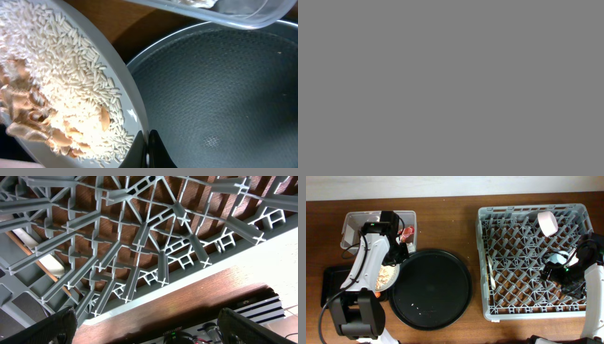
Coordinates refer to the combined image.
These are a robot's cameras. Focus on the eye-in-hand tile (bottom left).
Operator: How far does the TCP still need to travel forward to reach the level of the rack lattice at column 139, row 236 in mm? Just the number.
Robot: 94
Operator: Lateral shift needed to align the end effector with the rack lattice at column 139, row 236 in mm? Just the number. Positive means left.
Robot: +10
Operator: Is it an upward or downward move in the gripper's image to point at the rack lattice at column 139, row 236?
Robot: up
